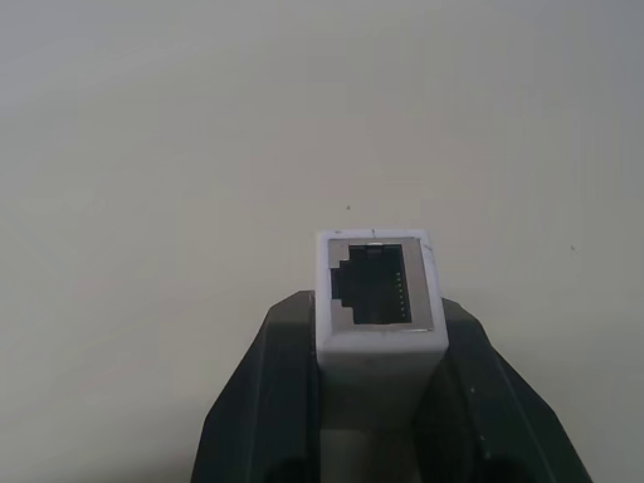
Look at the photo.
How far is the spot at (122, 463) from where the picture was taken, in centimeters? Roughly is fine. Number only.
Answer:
8
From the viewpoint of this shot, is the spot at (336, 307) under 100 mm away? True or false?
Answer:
true
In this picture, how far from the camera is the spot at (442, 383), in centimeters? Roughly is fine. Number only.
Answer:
7
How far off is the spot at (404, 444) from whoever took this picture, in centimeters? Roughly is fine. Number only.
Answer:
8
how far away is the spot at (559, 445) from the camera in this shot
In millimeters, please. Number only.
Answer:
60
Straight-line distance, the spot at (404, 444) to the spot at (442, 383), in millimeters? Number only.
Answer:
23
